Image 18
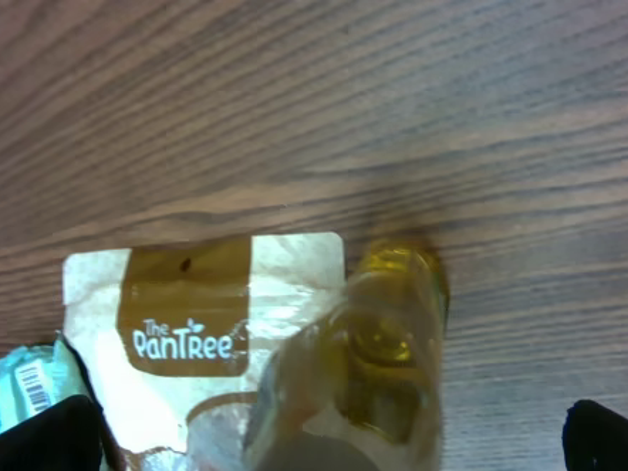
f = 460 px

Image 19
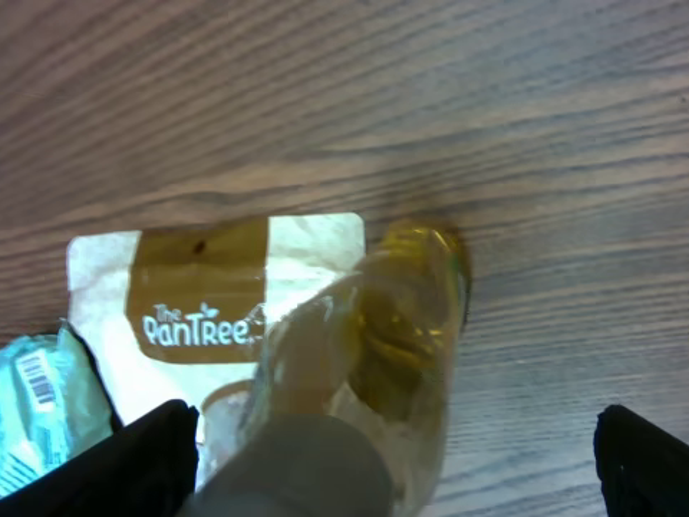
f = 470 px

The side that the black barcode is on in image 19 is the left.
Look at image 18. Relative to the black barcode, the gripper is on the right.
